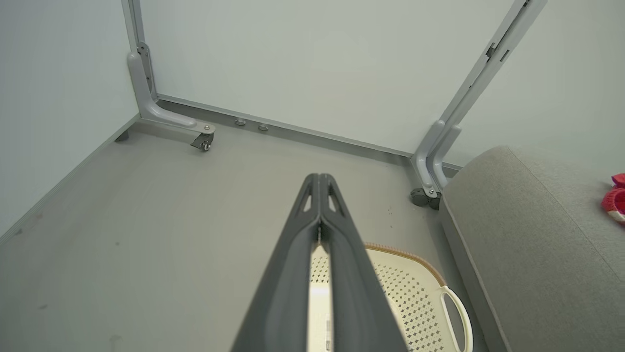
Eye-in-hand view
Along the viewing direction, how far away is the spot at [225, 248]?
About 0.548 meters from the camera.
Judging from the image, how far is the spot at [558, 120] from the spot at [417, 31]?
Around 0.626 meters, point to point.
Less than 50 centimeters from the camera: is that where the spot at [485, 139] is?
No
